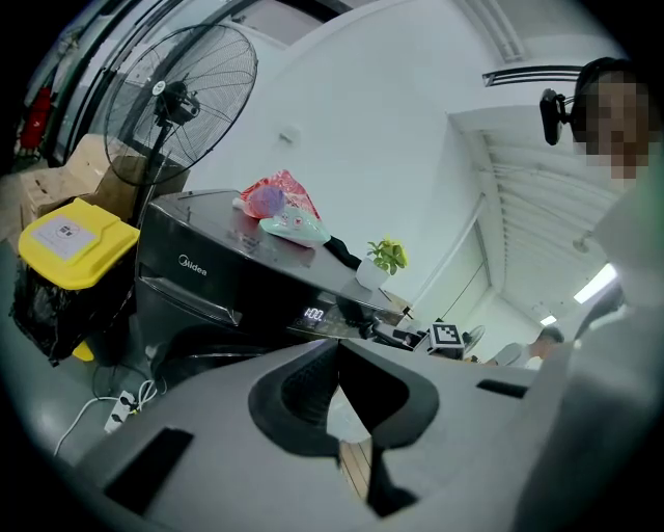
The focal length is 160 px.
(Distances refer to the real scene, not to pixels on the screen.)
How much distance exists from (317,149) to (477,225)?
2.656 m

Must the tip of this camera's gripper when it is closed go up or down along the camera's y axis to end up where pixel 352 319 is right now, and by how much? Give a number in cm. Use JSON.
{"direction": "down", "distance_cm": 6.0}

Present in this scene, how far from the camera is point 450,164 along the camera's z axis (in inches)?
44.05

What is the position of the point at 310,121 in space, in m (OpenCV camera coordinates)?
(-0.134, -0.818, 0.704)

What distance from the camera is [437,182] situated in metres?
1.161

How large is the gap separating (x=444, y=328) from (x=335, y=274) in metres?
0.266

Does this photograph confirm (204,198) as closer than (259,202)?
Yes

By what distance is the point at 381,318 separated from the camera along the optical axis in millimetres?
358

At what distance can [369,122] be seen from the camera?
2.592 ft

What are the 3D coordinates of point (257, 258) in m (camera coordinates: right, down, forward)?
(-0.108, -0.009, 0.208)

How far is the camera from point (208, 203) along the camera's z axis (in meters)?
0.254

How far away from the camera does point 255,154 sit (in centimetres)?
70.0

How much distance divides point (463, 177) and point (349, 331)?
1.927 m

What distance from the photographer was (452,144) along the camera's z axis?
1025 millimetres

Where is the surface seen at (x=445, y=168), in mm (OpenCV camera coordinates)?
(1015, -873, 1120)

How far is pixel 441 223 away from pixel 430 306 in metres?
1.586

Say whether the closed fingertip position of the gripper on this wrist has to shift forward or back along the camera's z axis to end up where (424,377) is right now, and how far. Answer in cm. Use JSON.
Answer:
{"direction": "back", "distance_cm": 5.4}

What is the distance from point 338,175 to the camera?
2.972ft

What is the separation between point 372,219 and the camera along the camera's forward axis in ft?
3.708

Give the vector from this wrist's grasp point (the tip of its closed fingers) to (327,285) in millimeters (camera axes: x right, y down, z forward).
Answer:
(-20, -16, 167)

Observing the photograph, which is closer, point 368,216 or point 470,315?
point 368,216

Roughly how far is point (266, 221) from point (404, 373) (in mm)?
367

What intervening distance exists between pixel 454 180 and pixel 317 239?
1.681 metres

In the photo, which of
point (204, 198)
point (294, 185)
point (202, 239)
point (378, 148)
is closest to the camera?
point (202, 239)

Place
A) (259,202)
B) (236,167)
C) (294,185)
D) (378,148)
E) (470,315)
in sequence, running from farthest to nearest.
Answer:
(470,315), (378,148), (236,167), (294,185), (259,202)

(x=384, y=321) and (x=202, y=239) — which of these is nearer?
(x=202, y=239)

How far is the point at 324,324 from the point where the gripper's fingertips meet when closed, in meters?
0.187
